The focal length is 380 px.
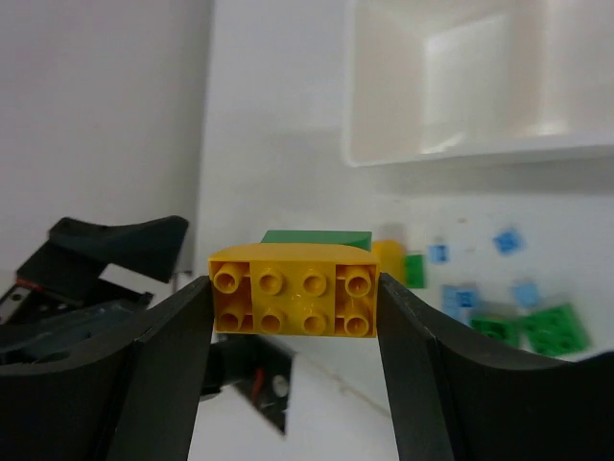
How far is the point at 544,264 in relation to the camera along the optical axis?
27.5cm

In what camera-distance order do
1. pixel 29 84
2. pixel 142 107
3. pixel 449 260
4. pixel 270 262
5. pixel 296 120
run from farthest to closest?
pixel 142 107 → pixel 29 84 → pixel 296 120 → pixel 449 260 → pixel 270 262

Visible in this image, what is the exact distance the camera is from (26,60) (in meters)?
0.578

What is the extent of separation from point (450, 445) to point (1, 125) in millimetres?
735

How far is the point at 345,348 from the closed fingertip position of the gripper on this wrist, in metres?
0.304

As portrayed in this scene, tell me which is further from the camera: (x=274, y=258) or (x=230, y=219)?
(x=230, y=219)

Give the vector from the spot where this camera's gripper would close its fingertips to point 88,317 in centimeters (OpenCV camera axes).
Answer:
(-12.3, 3.0, 7.0)

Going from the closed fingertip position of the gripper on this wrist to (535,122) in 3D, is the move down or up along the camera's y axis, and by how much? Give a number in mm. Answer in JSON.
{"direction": "up", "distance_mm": 100}

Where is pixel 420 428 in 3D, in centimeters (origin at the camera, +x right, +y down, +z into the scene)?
(2.7, 4.6, 8.9)

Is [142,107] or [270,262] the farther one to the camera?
[142,107]

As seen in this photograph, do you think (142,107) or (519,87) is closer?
(519,87)

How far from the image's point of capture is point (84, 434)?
6.3cm

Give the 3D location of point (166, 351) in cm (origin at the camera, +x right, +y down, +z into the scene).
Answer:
(-3.6, 3.0, 9.7)

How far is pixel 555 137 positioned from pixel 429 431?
0.554 feet

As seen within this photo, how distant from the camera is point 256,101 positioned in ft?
1.857

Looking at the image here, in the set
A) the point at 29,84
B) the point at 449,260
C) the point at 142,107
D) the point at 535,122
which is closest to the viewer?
the point at 535,122

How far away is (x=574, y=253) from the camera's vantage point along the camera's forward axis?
0.261 metres

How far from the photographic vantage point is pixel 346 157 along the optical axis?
0.301 meters

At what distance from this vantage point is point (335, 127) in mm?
440

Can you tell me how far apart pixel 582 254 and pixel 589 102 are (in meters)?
0.102

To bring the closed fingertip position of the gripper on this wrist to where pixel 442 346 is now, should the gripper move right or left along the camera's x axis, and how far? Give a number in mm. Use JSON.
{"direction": "right", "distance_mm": 33}

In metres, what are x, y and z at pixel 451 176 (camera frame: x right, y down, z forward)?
(0.125, -0.050, 0.330)

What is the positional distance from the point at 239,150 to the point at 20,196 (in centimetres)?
36.2

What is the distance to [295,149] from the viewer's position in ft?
1.625

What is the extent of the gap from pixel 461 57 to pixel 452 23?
0.030m

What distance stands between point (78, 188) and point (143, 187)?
0.111 metres

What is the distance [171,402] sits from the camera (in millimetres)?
100
